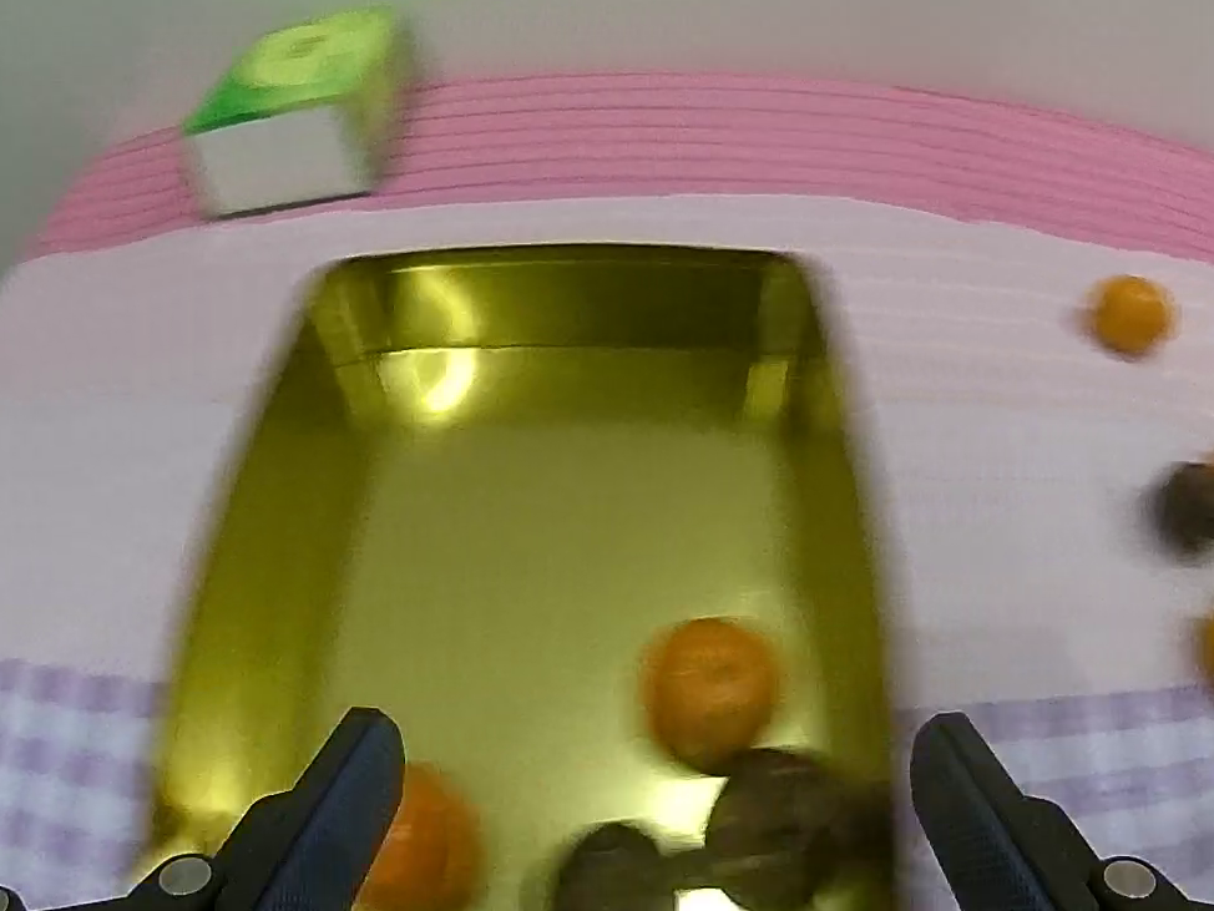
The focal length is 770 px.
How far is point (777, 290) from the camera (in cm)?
25.8
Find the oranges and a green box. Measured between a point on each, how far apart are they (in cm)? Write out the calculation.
Oranges: at (711, 688), depth ≈ 18.7 cm
Green box: at (296, 111), depth ≈ 30.5 cm
Difference in the image plane ≈ 30.1 cm
Depth difference = 30.5 − 18.7 = 11.8 cm
Distance = √(difference in the image plane² + depth difference²) = √(30.1² + 11.8²) = 32.3 cm
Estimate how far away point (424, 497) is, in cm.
25.0
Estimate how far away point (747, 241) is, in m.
0.328
